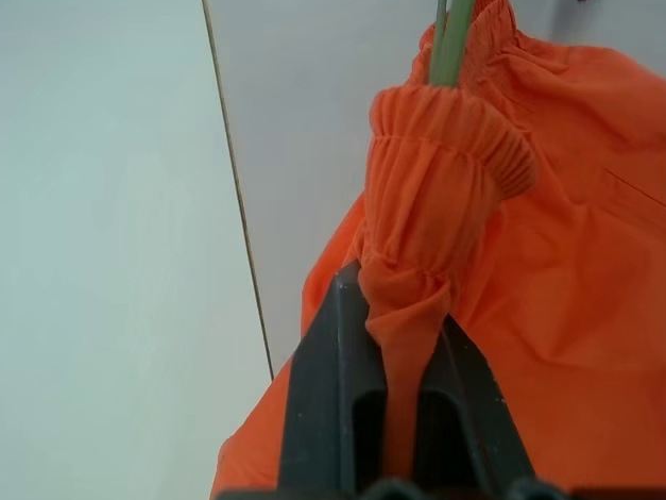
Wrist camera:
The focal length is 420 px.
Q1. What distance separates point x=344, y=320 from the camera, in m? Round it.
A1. Approximately 0.07 metres.

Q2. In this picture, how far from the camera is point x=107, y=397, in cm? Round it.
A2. Approximately 38 centimetres.

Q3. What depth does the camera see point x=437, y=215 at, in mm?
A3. Approximately 64 millimetres.

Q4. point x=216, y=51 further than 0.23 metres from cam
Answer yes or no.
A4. Yes.

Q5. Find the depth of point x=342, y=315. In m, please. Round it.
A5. Approximately 0.07 metres.

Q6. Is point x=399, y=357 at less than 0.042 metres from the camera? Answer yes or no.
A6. No.

